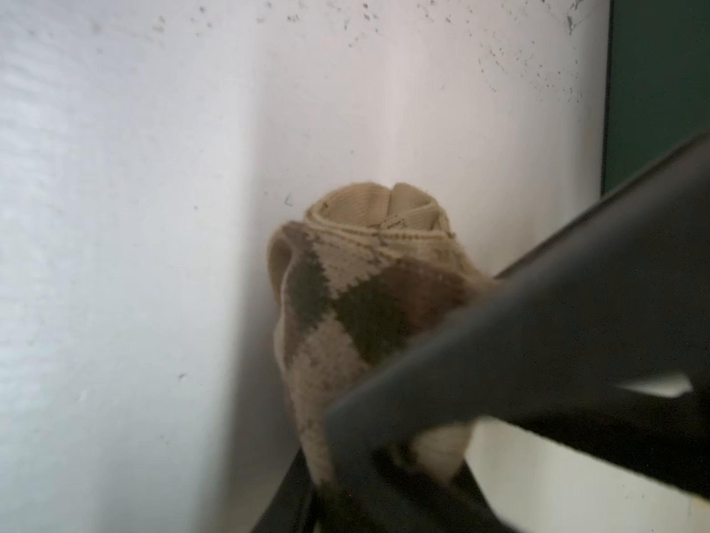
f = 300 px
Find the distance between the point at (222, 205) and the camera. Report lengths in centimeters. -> 8.3 cm
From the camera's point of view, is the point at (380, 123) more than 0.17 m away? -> No
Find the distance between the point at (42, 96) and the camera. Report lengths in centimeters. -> 6.5 cm
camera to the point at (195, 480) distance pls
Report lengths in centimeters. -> 8.5 cm
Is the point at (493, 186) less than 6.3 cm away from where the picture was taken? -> No
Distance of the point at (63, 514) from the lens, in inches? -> 2.8 in
